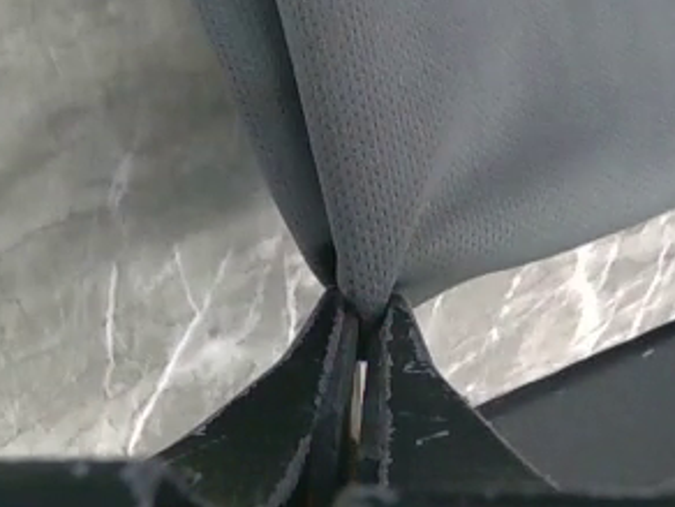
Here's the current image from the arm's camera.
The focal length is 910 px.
1. Which would the camera see as farther away: the spot at (659, 311) or the spot at (394, 258)?
the spot at (659, 311)
2. Which would the camera see as farther away: the spot at (206, 466) or the spot at (495, 329)?
the spot at (495, 329)
3. Which would the camera see as farther away: the spot at (294, 297) or the spot at (405, 244)?
the spot at (294, 297)
4. How far away from the viewer does the spot at (176, 228) sit?
19cm
